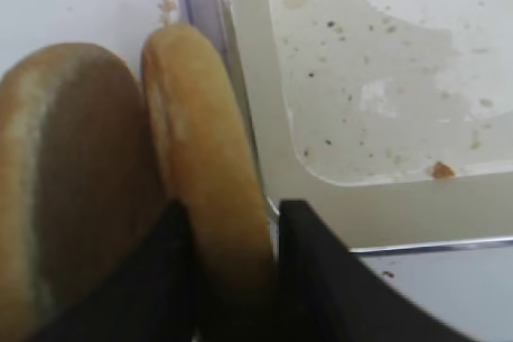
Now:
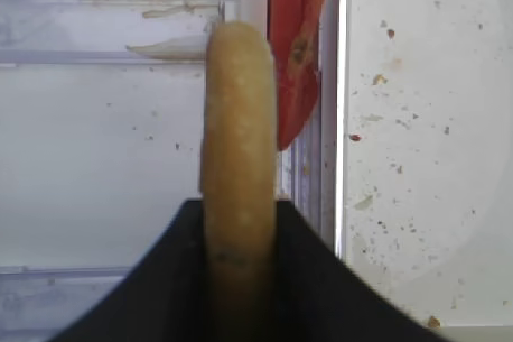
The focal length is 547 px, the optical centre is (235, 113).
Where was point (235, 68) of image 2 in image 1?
moved
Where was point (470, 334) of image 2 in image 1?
[503, 185]
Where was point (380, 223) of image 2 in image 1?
[331, 25]
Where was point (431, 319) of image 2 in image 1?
[436, 166]
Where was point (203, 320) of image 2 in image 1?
on the gripper
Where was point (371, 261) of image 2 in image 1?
[324, 90]
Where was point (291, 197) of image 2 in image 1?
[180, 5]
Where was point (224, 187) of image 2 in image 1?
moved
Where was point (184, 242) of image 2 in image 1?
on the gripper
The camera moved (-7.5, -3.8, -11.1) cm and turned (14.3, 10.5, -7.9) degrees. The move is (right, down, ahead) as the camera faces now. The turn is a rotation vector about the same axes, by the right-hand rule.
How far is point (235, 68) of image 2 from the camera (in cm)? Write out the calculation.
Same point in image 1: it moved, so can't triangulate
Depth ~ 10.0 cm
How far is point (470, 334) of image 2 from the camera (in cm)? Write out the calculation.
Same point in image 1: (503, 185)
Lens distortion: small
Corrected for the turn = (503, 185) rotated by (-14.3, -10.5, 7.9) degrees = (380, 352)
Shift in x = 380 - 470 = -90 px
Pixels from centre = 380 - 235 = 145 px
Depth = (focal length * move right - pixels from centre * move ahead) / shift = (547 * (-7.5) - 145 * (-11.1)) / (-90) = (-4102.5 - (-1609.5)) / (-90) = -2493 / (-90) = 27.7 cm
